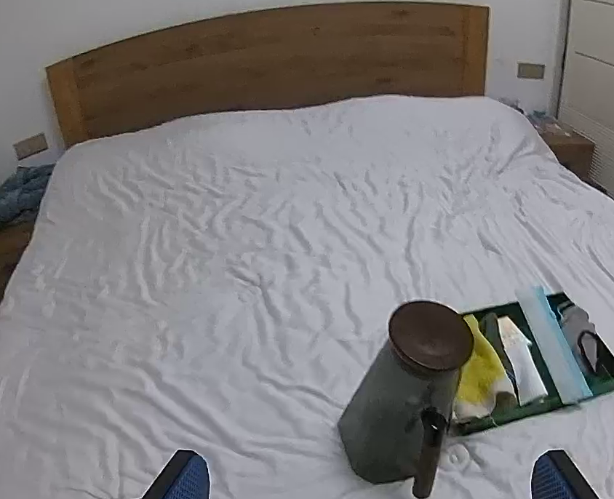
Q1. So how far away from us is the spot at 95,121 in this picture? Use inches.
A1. 66.1 inches

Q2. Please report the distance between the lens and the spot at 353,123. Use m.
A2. 1.450 metres

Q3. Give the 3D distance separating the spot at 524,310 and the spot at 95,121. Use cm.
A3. 172.1 centimetres

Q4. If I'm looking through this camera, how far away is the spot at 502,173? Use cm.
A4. 122.0 centimetres

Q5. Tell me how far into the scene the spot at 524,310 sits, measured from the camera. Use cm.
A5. 69.9 centimetres

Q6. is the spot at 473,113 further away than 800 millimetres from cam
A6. yes

